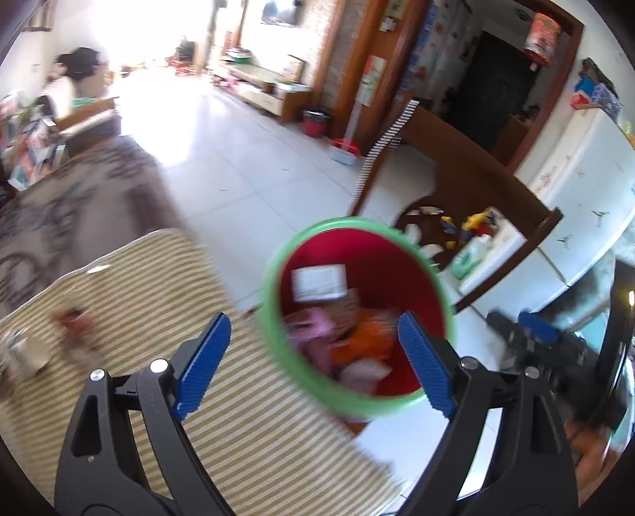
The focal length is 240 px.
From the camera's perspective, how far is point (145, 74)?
9.942 ft

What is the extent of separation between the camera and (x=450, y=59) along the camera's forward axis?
1881 millimetres

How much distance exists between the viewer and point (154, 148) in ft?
5.444

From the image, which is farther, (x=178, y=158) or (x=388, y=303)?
(x=178, y=158)

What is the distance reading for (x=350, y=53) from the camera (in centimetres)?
163.3

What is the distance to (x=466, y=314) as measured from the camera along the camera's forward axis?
51.81 inches

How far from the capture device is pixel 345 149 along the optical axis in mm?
1943

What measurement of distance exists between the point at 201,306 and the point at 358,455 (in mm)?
245

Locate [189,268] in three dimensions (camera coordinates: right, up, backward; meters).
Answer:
(-0.162, -0.026, -0.285)

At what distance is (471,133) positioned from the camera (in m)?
2.720

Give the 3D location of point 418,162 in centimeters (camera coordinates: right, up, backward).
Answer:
(115.4, 96.3, -244.8)

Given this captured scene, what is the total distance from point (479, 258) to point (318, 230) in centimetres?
149.4

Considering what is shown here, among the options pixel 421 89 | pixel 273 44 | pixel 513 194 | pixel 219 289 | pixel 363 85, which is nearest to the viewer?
pixel 219 289

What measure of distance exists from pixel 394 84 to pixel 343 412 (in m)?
2.239

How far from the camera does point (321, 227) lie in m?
0.315

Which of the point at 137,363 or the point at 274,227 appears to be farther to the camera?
the point at 274,227

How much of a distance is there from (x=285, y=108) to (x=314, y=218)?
4.671 feet
